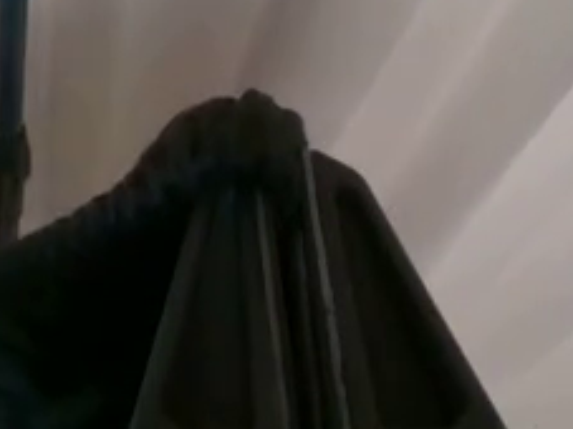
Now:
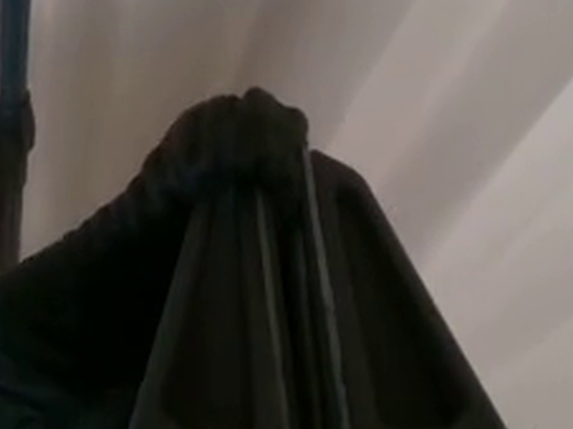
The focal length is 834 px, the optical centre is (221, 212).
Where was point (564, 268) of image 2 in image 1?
[555, 290]
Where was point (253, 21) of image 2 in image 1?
[245, 50]
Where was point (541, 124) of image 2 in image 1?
[528, 149]
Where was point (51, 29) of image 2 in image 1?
[48, 58]
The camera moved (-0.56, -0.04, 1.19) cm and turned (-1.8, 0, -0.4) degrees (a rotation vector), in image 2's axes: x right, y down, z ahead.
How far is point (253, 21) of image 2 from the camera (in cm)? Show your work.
Match in image 1: (245, 50)
Lens distortion: small
Corrected for the turn = (245, 50) rotated by (1.8, 0, 0.4) degrees = (246, 23)
Disparity in x = 246 - 253 = -7 px, too small to triangulate
Estimated depth ≈ 84.6 cm
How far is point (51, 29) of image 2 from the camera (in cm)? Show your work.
Match in image 1: (48, 58)
Lens distortion: small
Corrected for the turn = (48, 58) rotated by (1.8, 0, 0.4) degrees = (48, 30)
Disparity in x = 48 - 51 = -3 px, too small to triangulate
Estimated depth ≈ 87.0 cm
